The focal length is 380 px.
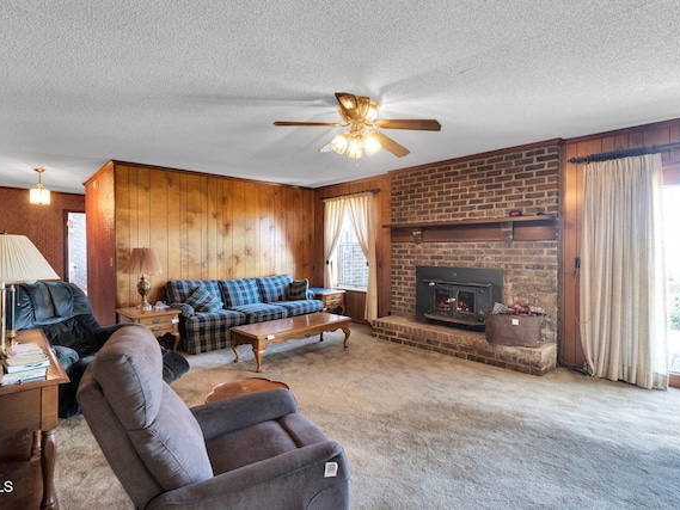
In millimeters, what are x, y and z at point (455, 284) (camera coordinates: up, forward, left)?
(-381, 4817, -1474)

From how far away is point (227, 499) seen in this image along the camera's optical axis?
123 centimetres

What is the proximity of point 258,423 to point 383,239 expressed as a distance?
433 centimetres

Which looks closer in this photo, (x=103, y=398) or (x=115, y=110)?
(x=103, y=398)

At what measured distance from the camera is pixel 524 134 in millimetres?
3809

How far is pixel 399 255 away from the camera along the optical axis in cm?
554

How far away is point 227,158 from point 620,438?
458 centimetres

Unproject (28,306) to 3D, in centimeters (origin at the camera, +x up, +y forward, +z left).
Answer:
(-45, 326, 275)

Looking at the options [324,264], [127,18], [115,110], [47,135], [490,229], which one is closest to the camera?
[127,18]

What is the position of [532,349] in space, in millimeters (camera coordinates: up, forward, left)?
(-959, 3857, -1951)

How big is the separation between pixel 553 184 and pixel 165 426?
422 centimetres

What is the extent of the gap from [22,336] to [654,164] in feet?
17.2

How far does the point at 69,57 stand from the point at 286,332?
2.92 m

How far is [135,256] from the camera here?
4.42 meters

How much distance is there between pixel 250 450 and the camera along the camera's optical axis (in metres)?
1.64

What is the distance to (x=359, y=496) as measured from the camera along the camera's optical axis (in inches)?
77.8

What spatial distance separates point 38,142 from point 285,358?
3469 mm

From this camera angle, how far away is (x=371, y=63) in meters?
2.26

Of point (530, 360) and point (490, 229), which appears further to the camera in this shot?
point (490, 229)

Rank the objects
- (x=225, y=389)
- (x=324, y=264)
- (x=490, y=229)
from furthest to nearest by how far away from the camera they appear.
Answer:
(x=324, y=264)
(x=490, y=229)
(x=225, y=389)

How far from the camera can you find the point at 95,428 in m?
1.13

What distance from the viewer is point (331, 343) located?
4.98m

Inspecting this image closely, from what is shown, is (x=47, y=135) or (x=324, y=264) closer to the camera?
(x=47, y=135)
